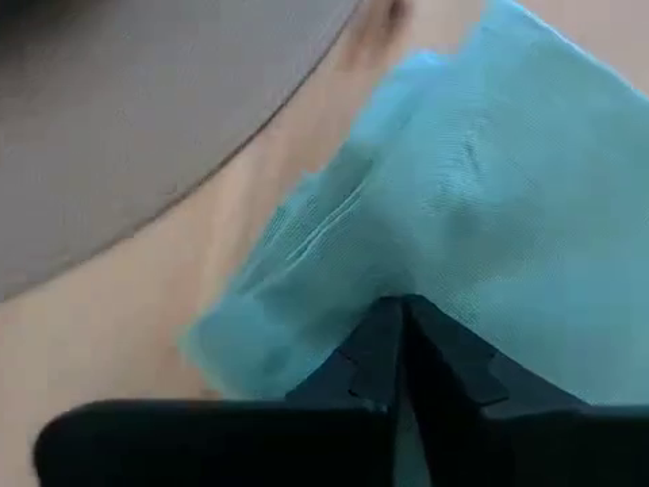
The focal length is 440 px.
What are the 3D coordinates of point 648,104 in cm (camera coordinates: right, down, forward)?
(9.0, -3.9, 11.5)

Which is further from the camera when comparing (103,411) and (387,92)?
(387,92)

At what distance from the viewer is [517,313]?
10.9 centimetres

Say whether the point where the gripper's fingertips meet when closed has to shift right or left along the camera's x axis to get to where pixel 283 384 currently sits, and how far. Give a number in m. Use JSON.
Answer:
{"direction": "left", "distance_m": 0.028}

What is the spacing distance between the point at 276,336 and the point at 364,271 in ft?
0.092

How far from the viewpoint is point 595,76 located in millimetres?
118

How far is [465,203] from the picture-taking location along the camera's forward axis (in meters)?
0.111

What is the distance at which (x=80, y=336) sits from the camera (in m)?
0.119

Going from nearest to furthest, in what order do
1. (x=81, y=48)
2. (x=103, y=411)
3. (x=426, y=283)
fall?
(x=103, y=411), (x=426, y=283), (x=81, y=48)

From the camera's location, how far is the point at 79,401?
0.115 metres

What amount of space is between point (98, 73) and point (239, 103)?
45mm

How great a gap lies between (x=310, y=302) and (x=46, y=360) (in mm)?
71

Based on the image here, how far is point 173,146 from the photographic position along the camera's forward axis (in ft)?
0.419

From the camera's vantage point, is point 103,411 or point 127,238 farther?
point 127,238

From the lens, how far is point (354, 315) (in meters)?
0.112

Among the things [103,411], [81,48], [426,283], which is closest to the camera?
[103,411]

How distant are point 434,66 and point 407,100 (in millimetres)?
13

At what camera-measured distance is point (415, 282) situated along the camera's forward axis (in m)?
0.112

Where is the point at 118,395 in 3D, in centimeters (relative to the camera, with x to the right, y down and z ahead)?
(-5.3, 3.9, 11.5)

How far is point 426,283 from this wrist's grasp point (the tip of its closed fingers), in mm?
14

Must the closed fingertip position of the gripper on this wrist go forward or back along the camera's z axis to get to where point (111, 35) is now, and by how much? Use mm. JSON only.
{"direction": "forward", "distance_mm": 28}

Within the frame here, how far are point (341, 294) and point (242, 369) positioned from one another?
3.2 cm

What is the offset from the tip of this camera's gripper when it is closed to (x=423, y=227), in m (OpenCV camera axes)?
(0.008, -0.024, 0.003)

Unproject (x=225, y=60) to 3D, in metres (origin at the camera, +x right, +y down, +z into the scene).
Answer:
(-0.029, -0.054, 0.131)

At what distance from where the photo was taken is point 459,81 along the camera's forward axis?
0.121 meters

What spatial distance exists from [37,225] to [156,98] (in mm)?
49
